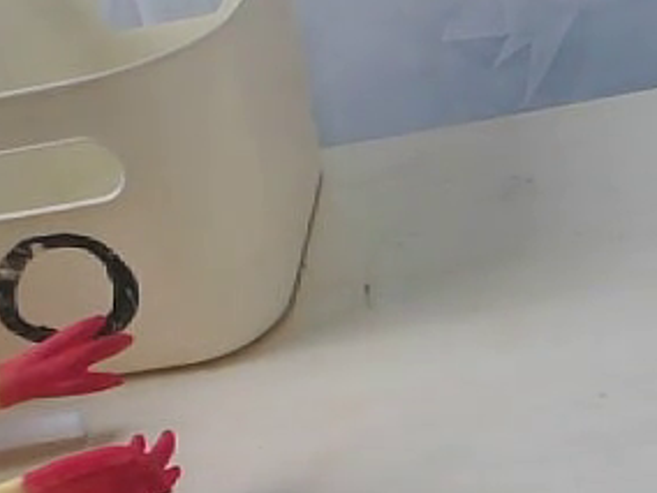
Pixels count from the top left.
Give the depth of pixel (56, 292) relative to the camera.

0.50 meters, roughly.

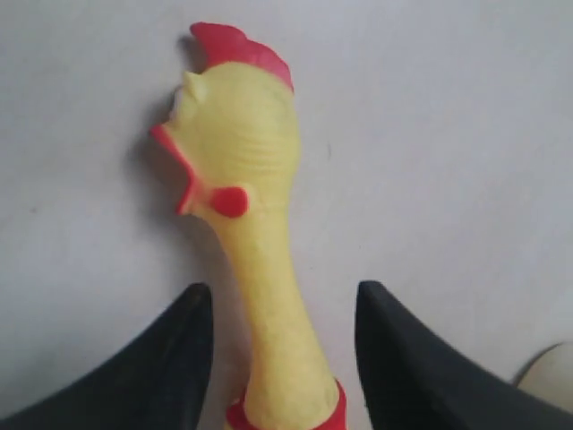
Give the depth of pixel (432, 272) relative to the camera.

0.26 meters, roughly.

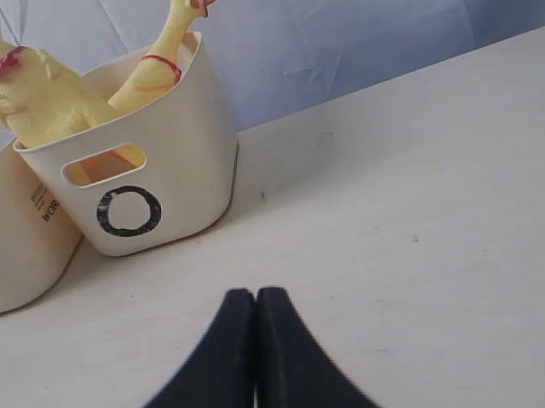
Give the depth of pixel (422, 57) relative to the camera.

0.77 meters, roughly.

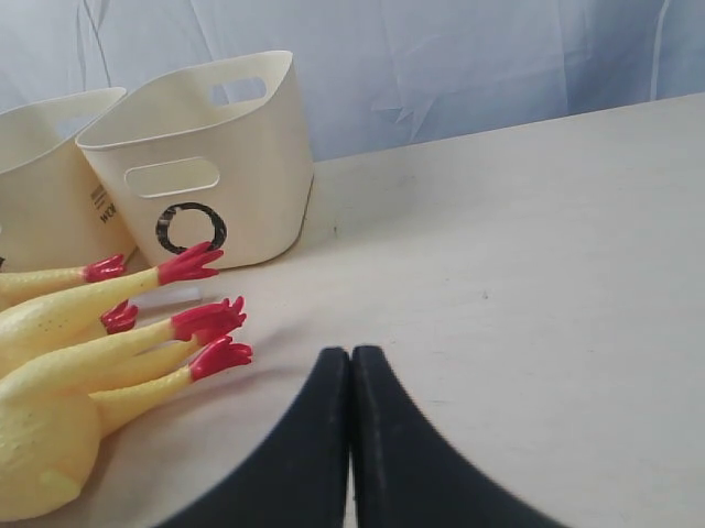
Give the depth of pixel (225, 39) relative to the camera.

0.76 meters, roughly.

